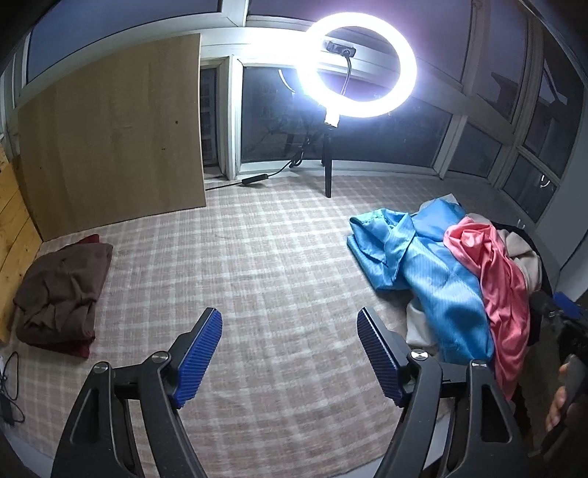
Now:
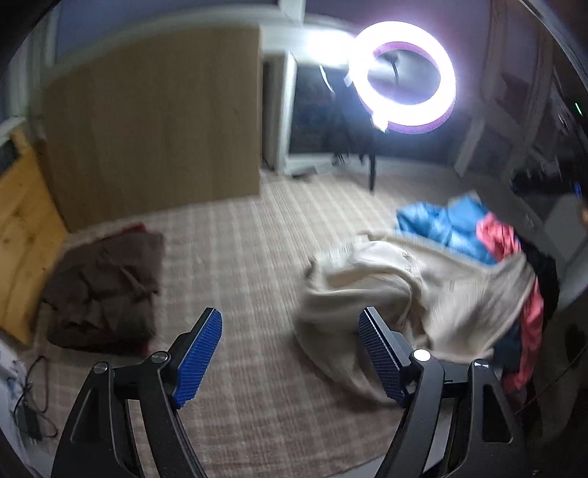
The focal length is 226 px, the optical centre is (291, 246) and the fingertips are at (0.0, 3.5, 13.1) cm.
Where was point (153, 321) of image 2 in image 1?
[93, 325]
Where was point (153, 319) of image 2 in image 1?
[94, 323]
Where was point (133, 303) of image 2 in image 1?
[75, 309]
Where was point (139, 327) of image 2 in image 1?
[78, 330]
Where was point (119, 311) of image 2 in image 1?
[66, 316]
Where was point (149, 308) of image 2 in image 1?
[87, 314]
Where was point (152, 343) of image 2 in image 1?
[92, 346]
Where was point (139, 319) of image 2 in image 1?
[78, 323]
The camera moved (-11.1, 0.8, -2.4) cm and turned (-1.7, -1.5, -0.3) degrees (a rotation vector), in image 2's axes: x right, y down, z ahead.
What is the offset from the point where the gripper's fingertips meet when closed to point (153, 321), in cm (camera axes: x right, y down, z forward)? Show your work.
Same point in image 1: (93, 325)
Lens distortion: too large to triangulate
Estimated depth ≈ 27.0 cm
Right of the camera ≈ -20.1 cm
Down from the camera ≈ 10.9 cm
Offset = (right, down, depth) - fingertips = (-20.1, 10.9, 27.0) - (0.0, 3.5, 13.1) = (-20.1, 7.4, 13.9) cm
Is that point where the fingertips would close? no
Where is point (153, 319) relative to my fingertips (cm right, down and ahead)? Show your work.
Same point in image 1: (94, 323)
Lens distortion: too large to triangulate
Estimated depth ≈ 27.0 cm
Right of the camera ≈ -20.0 cm
Down from the camera ≈ 10.6 cm
Offset = (right, down, depth) - fingertips = (-20.0, 10.6, 27.0) - (0.0, 3.5, 13.1) = (-20.0, 7.1, 13.9) cm
Is that point where the fingertips would close? no
